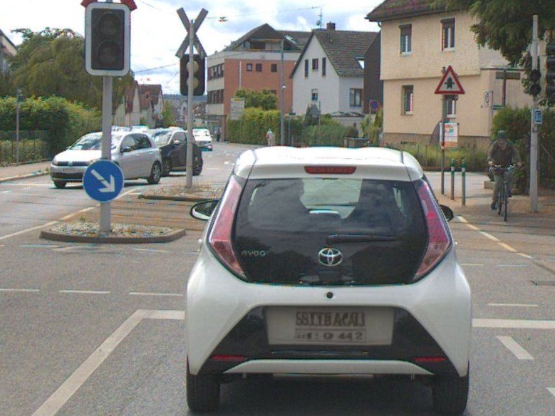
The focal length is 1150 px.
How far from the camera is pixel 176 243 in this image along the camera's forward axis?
55.6 feet

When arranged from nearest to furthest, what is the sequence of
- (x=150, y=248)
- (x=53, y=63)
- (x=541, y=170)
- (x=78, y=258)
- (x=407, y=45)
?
(x=78, y=258) < (x=150, y=248) < (x=541, y=170) < (x=407, y=45) < (x=53, y=63)

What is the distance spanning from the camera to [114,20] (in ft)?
54.1

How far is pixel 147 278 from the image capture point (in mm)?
12703

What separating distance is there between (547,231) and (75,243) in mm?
9111

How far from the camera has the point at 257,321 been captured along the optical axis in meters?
6.10

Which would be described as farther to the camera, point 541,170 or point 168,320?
point 541,170

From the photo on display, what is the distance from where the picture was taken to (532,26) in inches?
1006

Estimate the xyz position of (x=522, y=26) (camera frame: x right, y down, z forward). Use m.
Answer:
(5.49, -3.86, 25.38)

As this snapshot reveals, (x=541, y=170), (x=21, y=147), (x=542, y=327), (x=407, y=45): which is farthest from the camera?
(x=407, y=45)

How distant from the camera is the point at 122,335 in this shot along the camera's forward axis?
903 centimetres

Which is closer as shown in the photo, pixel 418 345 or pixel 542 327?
pixel 418 345

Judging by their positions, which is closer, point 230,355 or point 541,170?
point 230,355

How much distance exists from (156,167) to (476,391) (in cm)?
2775

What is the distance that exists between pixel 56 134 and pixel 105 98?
66.7 ft

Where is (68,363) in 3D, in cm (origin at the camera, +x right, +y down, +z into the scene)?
(-141, 100, 794)

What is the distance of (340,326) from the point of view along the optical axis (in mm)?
6125

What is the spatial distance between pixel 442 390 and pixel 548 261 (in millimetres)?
9592

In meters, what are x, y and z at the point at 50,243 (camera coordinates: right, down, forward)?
(-3.15, 0.47, 16.25)

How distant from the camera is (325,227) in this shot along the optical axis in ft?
23.6

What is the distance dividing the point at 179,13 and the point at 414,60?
27090 mm

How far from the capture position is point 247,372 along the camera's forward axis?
6141 mm

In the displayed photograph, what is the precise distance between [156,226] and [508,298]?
9.74m
